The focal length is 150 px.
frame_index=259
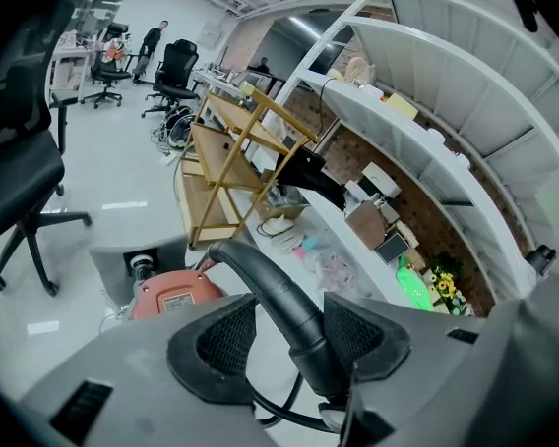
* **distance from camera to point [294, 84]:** 592 millimetres
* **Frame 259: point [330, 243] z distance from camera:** 1091 millimetres
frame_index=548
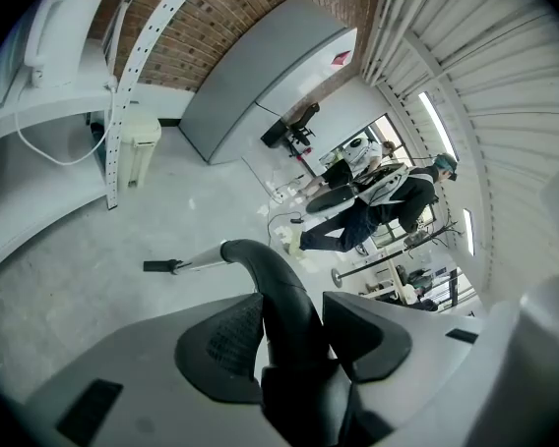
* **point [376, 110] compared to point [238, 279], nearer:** point [238, 279]
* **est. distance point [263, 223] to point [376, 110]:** 3783 millimetres
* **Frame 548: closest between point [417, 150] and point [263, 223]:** point [263, 223]
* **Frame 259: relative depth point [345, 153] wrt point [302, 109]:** -204 millimetres
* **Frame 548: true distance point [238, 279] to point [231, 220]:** 453 millimetres
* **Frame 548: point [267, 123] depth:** 1207 millimetres
